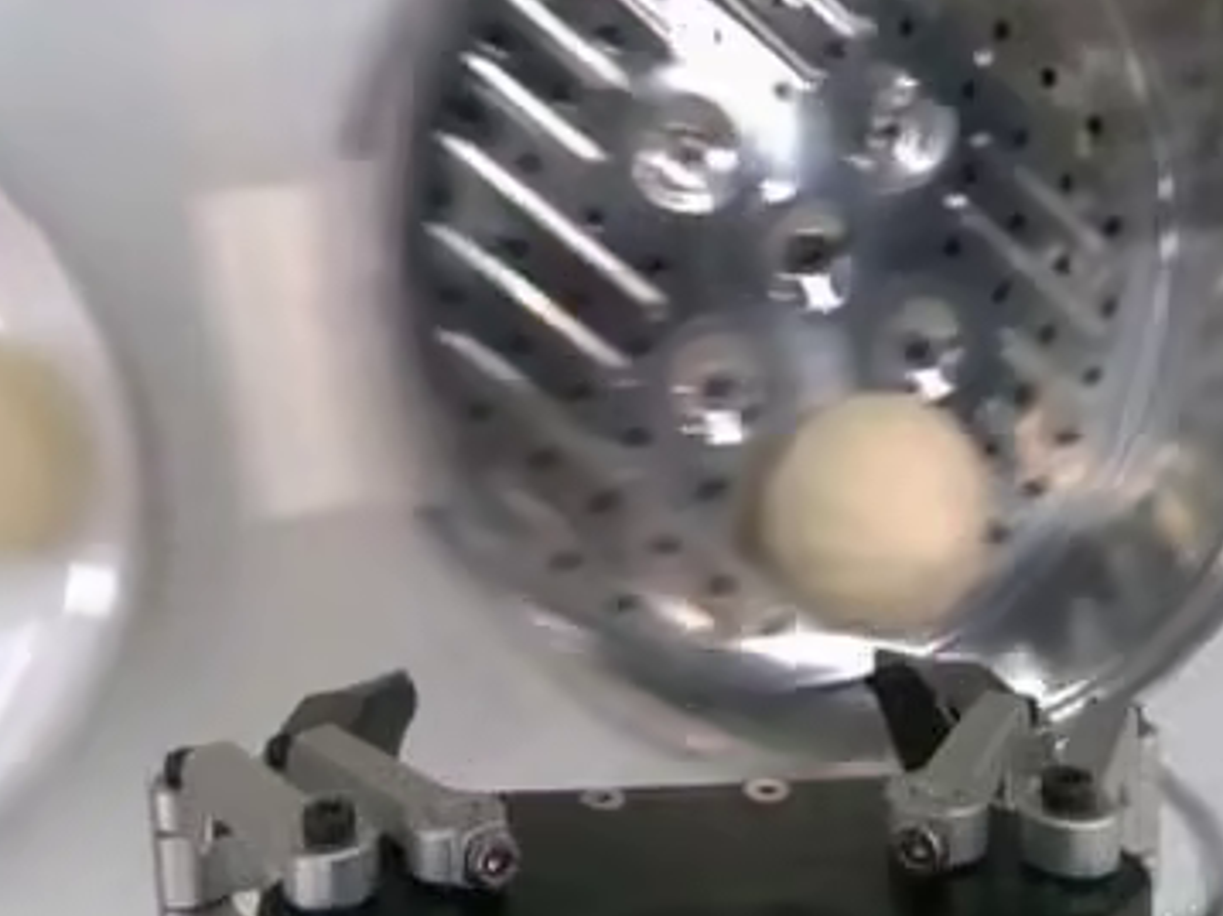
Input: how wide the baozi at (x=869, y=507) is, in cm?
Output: 7.4 centimetres
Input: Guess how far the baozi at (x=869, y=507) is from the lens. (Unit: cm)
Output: 34.2 centimetres
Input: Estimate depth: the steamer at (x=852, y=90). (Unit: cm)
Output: 36.7 centimetres
